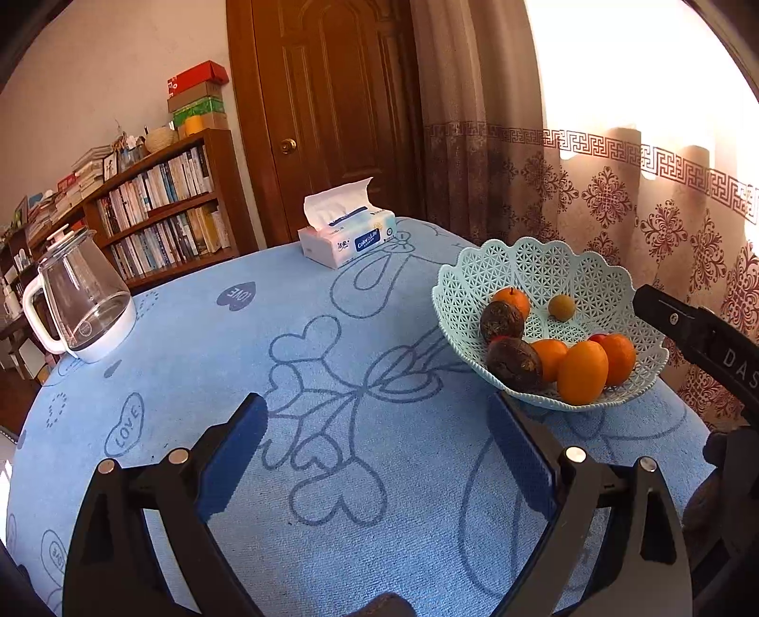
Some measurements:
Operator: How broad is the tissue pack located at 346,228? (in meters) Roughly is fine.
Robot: 0.14
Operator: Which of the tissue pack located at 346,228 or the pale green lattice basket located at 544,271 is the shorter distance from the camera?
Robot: pale green lattice basket
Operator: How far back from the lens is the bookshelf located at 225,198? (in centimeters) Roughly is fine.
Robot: 100
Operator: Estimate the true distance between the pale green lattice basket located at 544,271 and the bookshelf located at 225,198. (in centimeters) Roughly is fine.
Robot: 115
